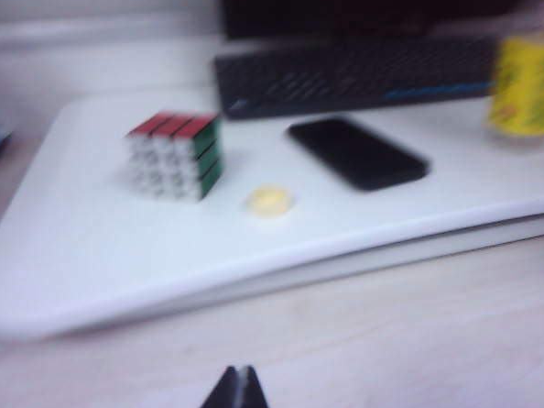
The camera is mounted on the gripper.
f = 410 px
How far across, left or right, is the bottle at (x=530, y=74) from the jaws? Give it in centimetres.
Around 23cm to the right.
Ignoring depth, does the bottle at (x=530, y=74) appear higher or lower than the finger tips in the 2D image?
The bottle at (x=530, y=74) is higher in the 2D image.
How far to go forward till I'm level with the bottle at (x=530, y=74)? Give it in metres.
I'd say 0.33m.
